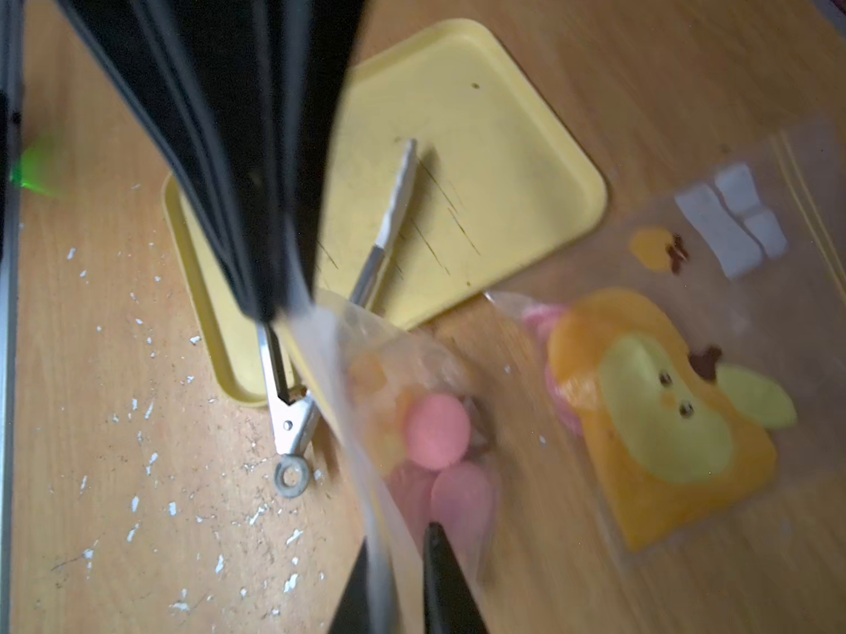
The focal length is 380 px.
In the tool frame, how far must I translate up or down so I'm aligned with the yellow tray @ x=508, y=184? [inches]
Up: 2.1 inches.
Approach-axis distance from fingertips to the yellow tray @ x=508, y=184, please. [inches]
9.5 inches.
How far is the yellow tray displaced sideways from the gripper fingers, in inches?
Right: 3.3 inches.
